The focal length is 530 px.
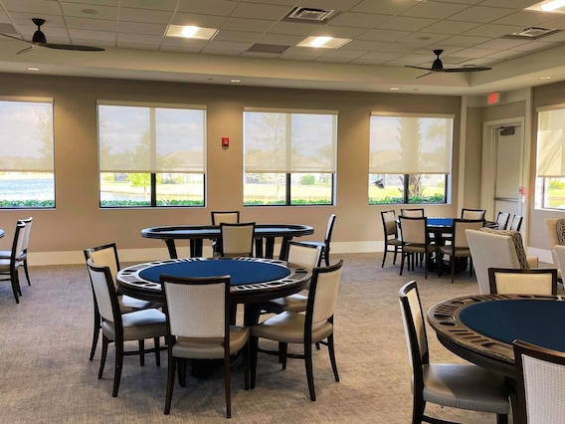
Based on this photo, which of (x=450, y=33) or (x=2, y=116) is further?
(x=2, y=116)

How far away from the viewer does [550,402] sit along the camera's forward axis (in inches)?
73.6

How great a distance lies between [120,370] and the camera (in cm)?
362

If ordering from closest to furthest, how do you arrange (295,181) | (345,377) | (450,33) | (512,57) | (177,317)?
(177,317), (345,377), (450,33), (512,57), (295,181)

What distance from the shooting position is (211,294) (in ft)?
10.4

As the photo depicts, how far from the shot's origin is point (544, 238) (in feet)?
30.0

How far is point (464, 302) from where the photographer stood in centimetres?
314

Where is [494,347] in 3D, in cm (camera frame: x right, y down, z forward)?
(93, 59, 229)

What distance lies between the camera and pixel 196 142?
9.32 meters

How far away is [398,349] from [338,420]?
1.46 m

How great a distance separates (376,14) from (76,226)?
19.2 feet

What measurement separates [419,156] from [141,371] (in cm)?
784

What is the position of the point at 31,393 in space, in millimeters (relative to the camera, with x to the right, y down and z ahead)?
(-1732, 1252, 3646)

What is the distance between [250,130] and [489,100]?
183 inches

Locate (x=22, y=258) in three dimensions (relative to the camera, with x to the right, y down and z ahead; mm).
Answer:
(-3192, 568, 6489)

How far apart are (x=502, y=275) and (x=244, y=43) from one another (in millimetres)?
5273

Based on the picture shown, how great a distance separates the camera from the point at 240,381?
12.7 feet

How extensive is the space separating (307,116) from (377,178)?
1890 mm

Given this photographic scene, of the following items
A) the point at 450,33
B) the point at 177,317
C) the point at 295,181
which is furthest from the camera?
the point at 295,181

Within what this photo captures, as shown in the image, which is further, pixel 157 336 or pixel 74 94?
pixel 74 94

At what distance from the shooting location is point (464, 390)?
2583mm

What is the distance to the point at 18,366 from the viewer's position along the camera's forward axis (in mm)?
4145

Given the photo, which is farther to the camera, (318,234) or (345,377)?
(318,234)
